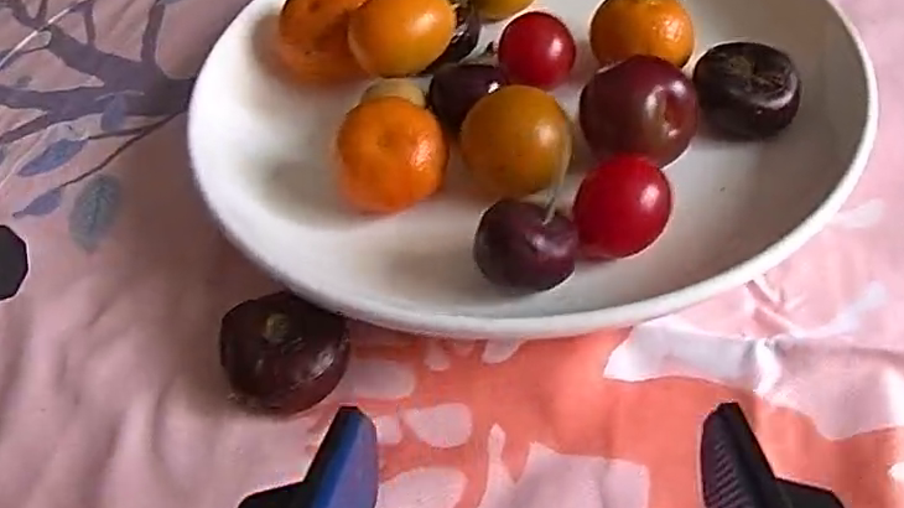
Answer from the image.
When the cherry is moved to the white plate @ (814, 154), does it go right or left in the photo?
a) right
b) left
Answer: a
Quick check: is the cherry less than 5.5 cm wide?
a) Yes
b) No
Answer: a
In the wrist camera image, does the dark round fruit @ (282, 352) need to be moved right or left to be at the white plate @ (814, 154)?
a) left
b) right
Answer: b
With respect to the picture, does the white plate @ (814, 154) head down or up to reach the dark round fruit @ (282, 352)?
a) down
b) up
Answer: a
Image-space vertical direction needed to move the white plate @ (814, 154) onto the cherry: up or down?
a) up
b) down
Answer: b
